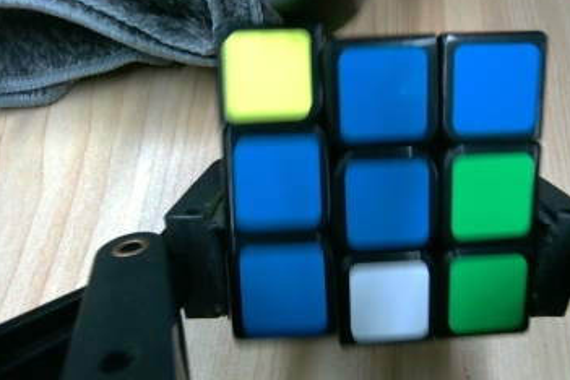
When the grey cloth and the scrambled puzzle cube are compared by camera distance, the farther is the grey cloth.
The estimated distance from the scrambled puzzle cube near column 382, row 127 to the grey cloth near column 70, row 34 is fourteen centimetres.
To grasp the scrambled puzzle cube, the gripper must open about five centimetres.
